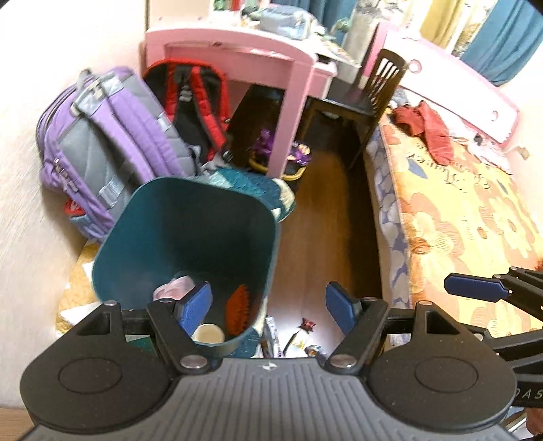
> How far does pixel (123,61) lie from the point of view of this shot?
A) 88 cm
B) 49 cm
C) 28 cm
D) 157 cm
B)
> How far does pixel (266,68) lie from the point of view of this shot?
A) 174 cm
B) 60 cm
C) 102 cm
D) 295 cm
B)
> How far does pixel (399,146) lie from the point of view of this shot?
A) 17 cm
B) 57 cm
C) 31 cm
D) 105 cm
D)
